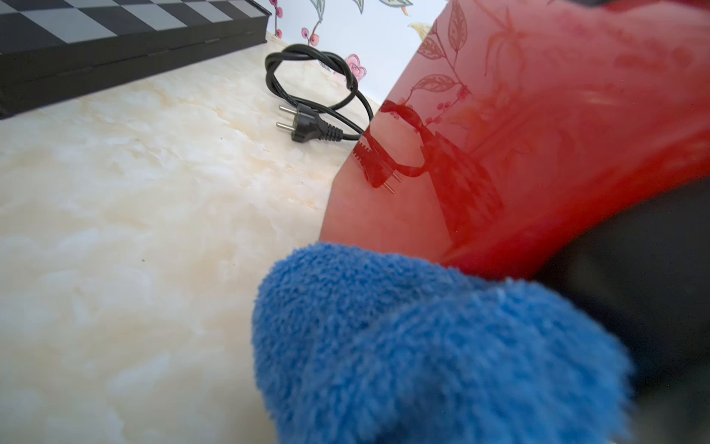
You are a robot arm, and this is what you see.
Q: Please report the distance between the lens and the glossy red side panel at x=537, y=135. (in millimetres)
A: Around 71 mm.
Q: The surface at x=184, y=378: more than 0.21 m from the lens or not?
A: No.
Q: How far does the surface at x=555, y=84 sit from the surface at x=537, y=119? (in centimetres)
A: Around 1.0 cm.
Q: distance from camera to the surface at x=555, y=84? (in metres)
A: Around 0.070 m.
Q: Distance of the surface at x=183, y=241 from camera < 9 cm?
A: No.
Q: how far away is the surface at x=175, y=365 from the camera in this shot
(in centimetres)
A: Around 12.9 cm.
